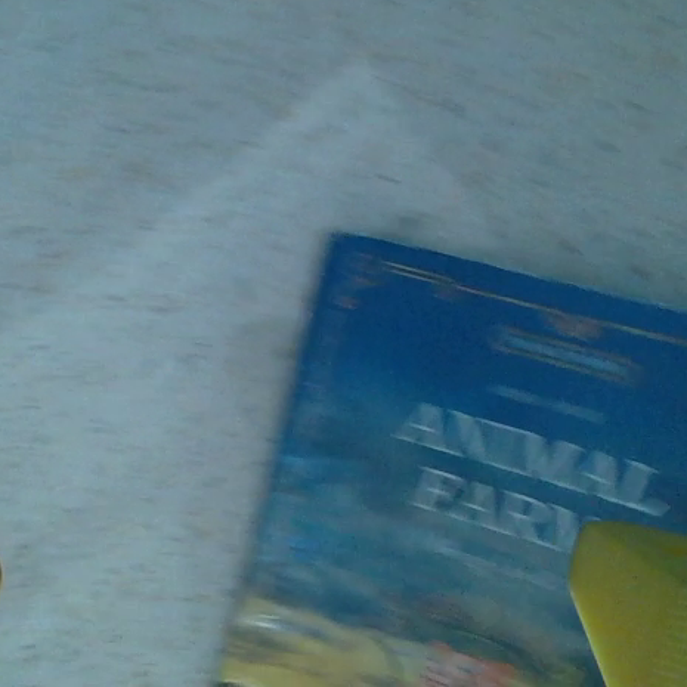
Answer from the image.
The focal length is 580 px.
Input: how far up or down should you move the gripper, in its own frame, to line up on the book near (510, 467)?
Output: It's 1.5 inches down.
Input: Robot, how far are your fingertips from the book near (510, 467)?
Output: I estimate 4.1 inches.
